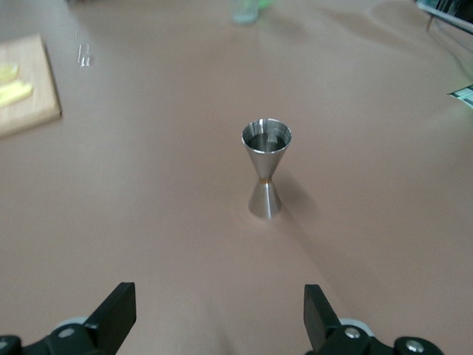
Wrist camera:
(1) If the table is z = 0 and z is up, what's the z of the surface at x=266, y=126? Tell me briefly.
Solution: It's 103 mm up.
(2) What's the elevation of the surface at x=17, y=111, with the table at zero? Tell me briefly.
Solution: It's 18 mm up.
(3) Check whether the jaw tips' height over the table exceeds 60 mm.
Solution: Yes
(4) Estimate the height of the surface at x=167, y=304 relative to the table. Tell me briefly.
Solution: Its height is 0 mm.
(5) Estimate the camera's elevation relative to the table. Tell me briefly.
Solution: The camera is at 297 mm.
